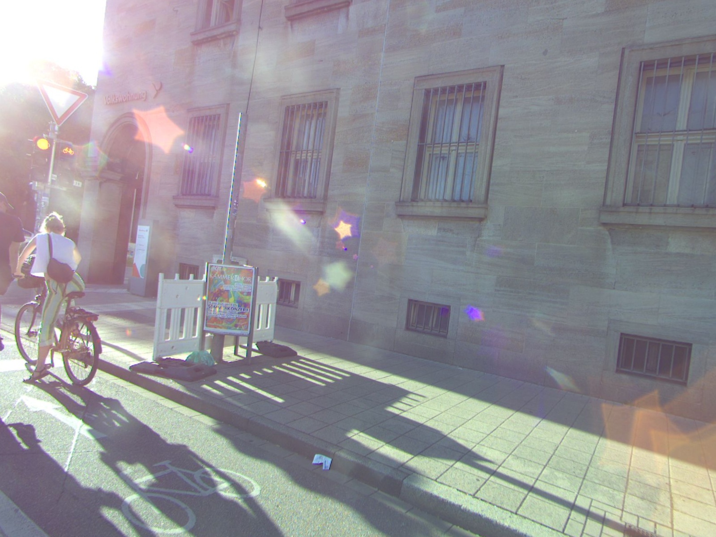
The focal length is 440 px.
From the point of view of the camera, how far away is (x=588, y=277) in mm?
6074

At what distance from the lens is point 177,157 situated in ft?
39.3

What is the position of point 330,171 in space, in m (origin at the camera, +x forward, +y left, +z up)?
(8.99, 0.55, 1.88)

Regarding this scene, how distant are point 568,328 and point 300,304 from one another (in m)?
5.15

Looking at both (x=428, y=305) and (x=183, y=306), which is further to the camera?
(x=428, y=305)

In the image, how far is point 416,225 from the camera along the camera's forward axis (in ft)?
25.4

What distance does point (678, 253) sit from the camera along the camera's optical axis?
5.49m

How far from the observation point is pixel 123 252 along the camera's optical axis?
15187mm

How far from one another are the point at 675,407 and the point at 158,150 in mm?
12749

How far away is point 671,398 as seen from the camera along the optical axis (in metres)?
5.38

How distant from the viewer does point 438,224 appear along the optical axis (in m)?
7.50

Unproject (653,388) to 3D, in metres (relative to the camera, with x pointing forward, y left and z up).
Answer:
(5.50, -3.88, -1.51)

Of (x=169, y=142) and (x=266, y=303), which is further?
(x=169, y=142)

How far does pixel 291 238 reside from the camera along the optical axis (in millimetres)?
9417

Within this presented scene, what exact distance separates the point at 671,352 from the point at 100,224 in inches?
597

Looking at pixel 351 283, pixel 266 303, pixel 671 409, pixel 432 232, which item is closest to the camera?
pixel 671 409

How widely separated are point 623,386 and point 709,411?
963mm

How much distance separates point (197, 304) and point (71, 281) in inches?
53.8

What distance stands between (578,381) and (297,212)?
6.05 meters

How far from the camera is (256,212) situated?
1015 cm

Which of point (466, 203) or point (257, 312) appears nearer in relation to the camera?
point (257, 312)

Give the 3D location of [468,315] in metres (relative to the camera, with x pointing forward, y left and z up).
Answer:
(7.04, -1.80, -0.73)

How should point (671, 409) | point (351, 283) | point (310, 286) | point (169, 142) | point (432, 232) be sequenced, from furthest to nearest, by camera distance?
point (169, 142), point (310, 286), point (351, 283), point (432, 232), point (671, 409)
